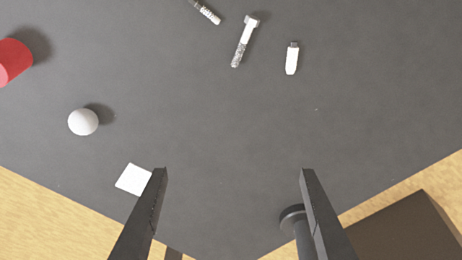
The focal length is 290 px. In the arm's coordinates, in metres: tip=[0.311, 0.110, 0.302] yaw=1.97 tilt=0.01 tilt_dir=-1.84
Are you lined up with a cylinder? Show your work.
Cylinder: at (13, 59)
Where the gripper would land: (237, 12)
Error right in the image ≈ -0.275 m
Error up in the image ≈ -0.048 m
Image right, in the arm's axes = (cos(yaw), sin(yaw)) = (cos(1.97), sin(1.97)) = (-0.389, 0.921)
Image up, in the arm's axes = (-sin(yaw), cos(yaw)) = (-0.921, -0.389)
Move = error right × image right + error up × image up = -0.275 × (-0.389, 0.921) + (-0.048) × (-0.921, -0.389) = (0.151, -0.235) m
Target = tip + move = (0.311, 0.110) + (0.151, -0.235) = (0.462, -0.125) m
Length of the move = √(0.151² + (-0.235)²) = 0.279 m
Lined up (within 0.02 m)? 0.279 ≥ 0.02, so no
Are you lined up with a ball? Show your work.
Ball: at (83, 121)
Where the gripper would land: (237, 12)
Error right in the image ≈ -0.216 m
Error up in the image ≈ -0.140 m
Image right, in the arm's axes = (cos(yaw), sin(yaw)) = (cos(1.97), sin(1.97)) = (-0.389, 0.921)
Image up, in the arm's axes = (-sin(yaw), cos(yaw)) = (-0.921, -0.389)
Move = error right × image right + error up × image up = -0.216 × (-0.389, 0.921) + (-0.140) × (-0.921, -0.389) = (0.213, -0.144) m
Target = tip + move = (0.311, 0.110) + (0.213, -0.144) = (0.524, -0.034) m
Length of the move = √(0.213² + (-0.144)²) = 0.257 m
Lined up (within 0.02 m)? 0.257 ≥ 0.02, so no
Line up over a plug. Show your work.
Plug: at (291, 58)
Where the gripper would land: (237, 12)
Error right in the image ≈ 0.072 m
Error up in the image ≈ -0.054 m
Image right, in the arm's axes = (cos(yaw), sin(yaw)) = (cos(1.97), sin(1.97)) = (-0.389, 0.921)
Image up, in the arm's axes = (-sin(yaw), cos(yaw)) = (-0.921, -0.389)
Move = error right × image right + error up × image up = 0.072 × (-0.389, 0.921) + (-0.054) × (-0.921, -0.389) = (0.022, 0.087) m
Target = tip + move = (0.311, 0.110) + (0.022, 0.087) = (0.333, 0.197) m
Length of the move = √(0.022² + 0.087²) = 0.090 m
Lined up before moving (within 0.02 m)? 0.090 ≥ 0.02, so no
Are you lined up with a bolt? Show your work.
Bolt: at (245, 38)
Where the gripper would land: (237, 12)
Error right in the image ≈ 0.010 m
Error up in the image ≈ -0.027 m
Image right, in the arm's axes = (cos(yaw), sin(yaw)) = (cos(1.97), sin(1.97)) = (-0.389, 0.921)
Image up, in the arm's axes = (-sin(yaw), cos(yaw)) = (-0.921, -0.389)
Move = error right × image right + error up × image up = 0.010 × (-0.389, 0.921) + (-0.027) × (-0.921, -0.389) = (0.021, 0.020) m
Target = tip + move = (0.311, 0.110) + (0.021, 0.020) = (0.332, 0.130) m
Length of the move = √(0.021² + 0.020²) = 0.029 m
Lined up (within 0.02 m)? 0.029 ≥ 0.02, so no
